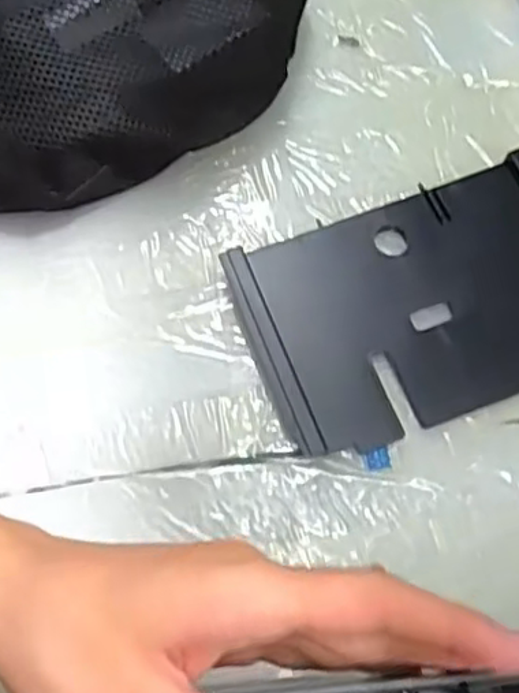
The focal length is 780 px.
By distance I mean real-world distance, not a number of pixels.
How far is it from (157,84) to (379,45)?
0.528 feet

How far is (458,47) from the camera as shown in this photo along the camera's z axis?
0.481 metres

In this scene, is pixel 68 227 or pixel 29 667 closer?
pixel 29 667

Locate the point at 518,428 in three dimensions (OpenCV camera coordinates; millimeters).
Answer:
(129, 40, 405)

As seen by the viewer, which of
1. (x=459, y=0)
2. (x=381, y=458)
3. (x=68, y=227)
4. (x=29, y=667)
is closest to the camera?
(x=29, y=667)

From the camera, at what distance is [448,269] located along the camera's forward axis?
42.6cm

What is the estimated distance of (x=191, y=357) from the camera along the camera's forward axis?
1.373ft

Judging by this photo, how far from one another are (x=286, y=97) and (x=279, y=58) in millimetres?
34

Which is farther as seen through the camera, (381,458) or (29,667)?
(381,458)

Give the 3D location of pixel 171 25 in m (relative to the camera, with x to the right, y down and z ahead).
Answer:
(-0.049, -0.178, 0.416)

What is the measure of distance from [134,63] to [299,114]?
113 mm

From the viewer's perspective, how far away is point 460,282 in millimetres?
423

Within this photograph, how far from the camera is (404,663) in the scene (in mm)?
246

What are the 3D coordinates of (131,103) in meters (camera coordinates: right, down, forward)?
(-0.069, -0.131, 0.407)

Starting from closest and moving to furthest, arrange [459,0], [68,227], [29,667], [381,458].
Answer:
[29,667] → [381,458] → [68,227] → [459,0]

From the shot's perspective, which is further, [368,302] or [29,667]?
[368,302]

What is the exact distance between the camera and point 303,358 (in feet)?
1.366

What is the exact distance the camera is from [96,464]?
15.67 inches

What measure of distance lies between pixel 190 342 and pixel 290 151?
0.134 meters

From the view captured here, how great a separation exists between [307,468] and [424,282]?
118 mm

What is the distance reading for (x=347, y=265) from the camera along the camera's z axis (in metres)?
0.431

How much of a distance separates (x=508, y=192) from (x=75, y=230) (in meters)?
0.247

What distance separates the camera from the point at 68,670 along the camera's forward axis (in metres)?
0.218
